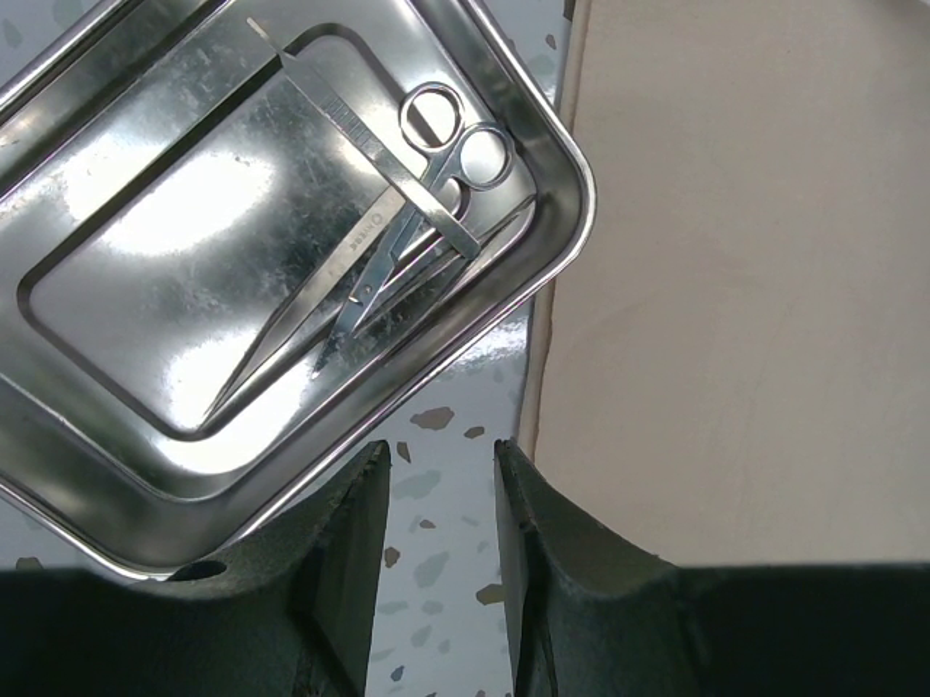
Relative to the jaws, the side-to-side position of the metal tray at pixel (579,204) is 4.9 cm right.
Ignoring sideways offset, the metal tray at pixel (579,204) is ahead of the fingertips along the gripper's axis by 10.8 cm.
